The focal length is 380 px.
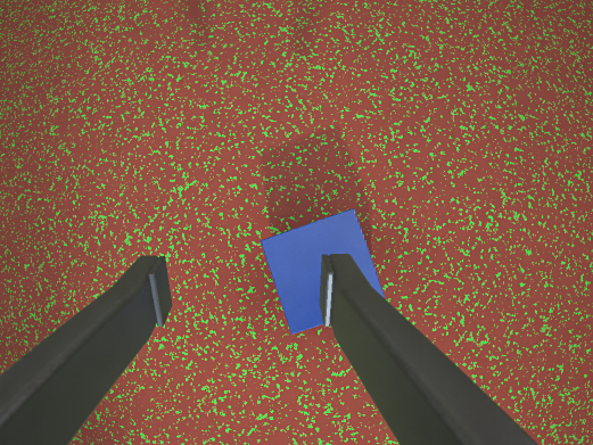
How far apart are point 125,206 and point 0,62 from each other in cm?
28.3

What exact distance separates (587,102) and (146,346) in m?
0.436

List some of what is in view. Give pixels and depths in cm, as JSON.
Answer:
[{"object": "block", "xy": [304, 264], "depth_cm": 20.5}]

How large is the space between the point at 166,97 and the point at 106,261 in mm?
144

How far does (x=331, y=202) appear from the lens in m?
0.266

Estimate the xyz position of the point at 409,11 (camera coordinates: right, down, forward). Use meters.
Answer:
(0.101, -0.185, 0.285)

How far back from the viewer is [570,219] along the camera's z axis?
0.820ft

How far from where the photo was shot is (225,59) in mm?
289

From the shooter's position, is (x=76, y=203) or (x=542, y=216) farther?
(x=76, y=203)

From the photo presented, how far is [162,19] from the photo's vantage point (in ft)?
0.991

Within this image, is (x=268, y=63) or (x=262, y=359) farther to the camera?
(x=268, y=63)

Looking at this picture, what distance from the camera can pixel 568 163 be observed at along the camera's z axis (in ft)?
0.841

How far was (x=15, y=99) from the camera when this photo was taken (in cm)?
30.6

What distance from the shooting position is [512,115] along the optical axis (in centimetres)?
26.5

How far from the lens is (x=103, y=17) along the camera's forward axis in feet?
1.018

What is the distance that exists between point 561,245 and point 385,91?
18.7 centimetres

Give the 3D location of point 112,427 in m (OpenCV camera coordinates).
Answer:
(-0.151, 0.170, 0.251)
